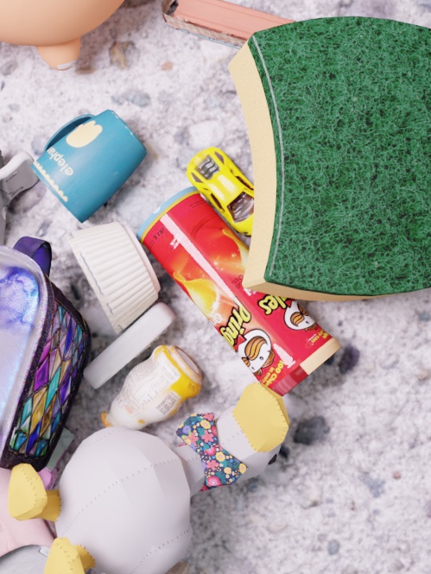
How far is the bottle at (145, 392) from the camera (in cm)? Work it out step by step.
Edge pixels: (105, 426), (187, 353)
True size across the view ≈ 11.2 cm
Size in the image = √((187 - 105)² + (426 - 353)²) = 110 px
Focal length ≈ 790 px
Depth = focal length × true size / size in the image = 790 × 11.2 / 110 = 80.4 cm
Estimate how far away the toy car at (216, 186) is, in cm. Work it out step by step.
Edge pixels: (188, 163), (251, 232)
True size across the view ≈ 9.7 cm
Size in the image = √((251 - 188)² + (232 - 163)²) = 93 px
Depth = focal length × true size / size in the image = 790 × 9.7 / 93 = 82.4 cm
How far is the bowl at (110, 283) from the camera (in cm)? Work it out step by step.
Edge pixels: (78, 230), (128, 326)
True size across the view ≈ 11.2 cm
Size in the image = √((128 - 78)² + (326 - 230)²) = 108 px
Depth = focal length × true size / size in the image = 790 × 11.2 / 108 = 81.9 cm
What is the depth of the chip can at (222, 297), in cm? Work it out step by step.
Edge pixels: (157, 209), (311, 373)
True size across the view ≈ 22.3 cm
Size in the image = √((311 - 157)² + (373 - 209)²) = 225 px
Depth = focal length × true size / size in the image = 790 × 22.3 / 225 = 78.3 cm
